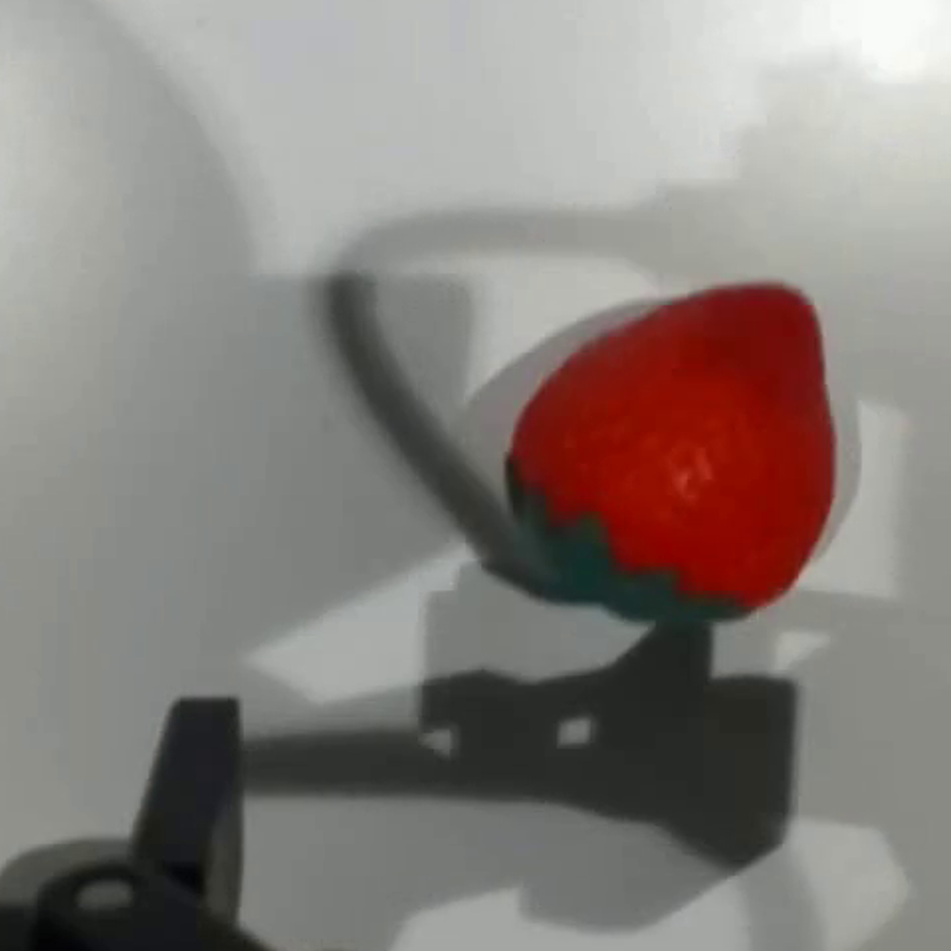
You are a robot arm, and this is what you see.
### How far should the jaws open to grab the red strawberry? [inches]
2 inches

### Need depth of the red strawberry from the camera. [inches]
7 inches

